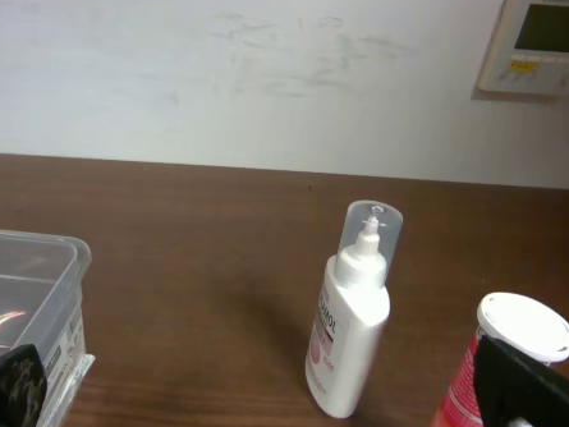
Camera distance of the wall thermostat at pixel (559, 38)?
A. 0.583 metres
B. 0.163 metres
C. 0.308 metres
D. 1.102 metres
A. 0.583 metres
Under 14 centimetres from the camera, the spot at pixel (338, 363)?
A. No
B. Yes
A. No
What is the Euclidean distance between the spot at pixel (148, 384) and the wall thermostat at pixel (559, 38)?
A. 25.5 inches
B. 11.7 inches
A. 25.5 inches
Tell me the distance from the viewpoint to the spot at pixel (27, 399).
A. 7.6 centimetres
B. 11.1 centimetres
A. 7.6 centimetres
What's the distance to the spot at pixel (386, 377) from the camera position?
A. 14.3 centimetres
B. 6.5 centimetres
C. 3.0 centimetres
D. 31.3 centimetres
D. 31.3 centimetres
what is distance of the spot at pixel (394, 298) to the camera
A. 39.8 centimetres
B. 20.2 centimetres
A. 39.8 centimetres
